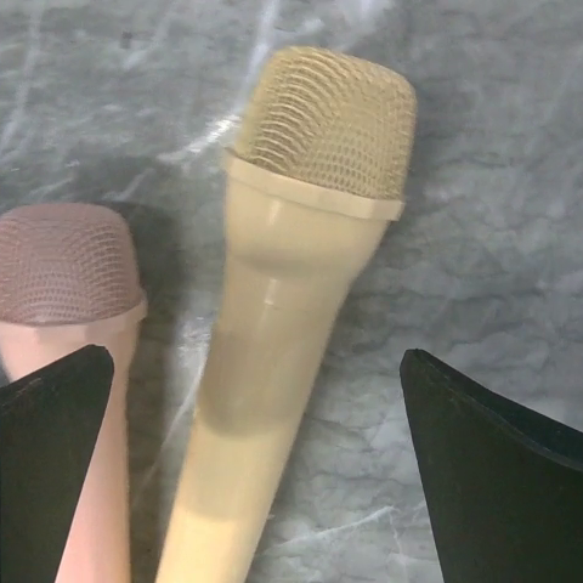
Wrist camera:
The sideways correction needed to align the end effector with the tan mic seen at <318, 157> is 1.6 centimetres to the right.
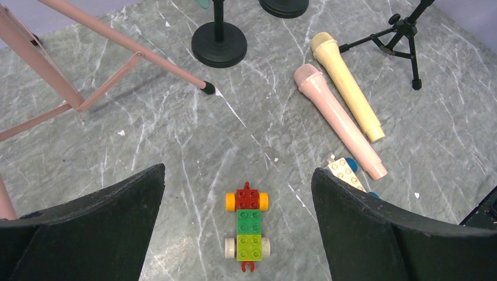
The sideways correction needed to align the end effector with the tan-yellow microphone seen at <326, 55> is 15.2 centimetres to the right.
